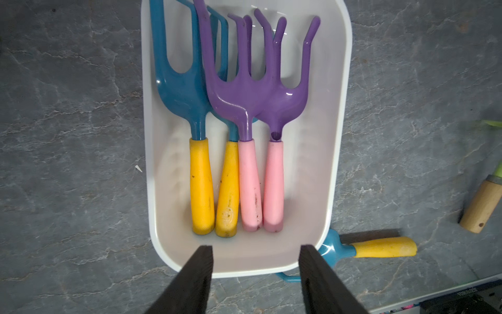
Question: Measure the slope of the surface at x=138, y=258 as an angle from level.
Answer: 0°

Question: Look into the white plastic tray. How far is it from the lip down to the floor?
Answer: 6.4cm

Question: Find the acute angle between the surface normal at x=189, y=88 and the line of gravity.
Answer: 16°

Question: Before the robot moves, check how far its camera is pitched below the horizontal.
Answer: 76°

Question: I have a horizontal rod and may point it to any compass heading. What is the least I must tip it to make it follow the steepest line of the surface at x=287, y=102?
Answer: 12°

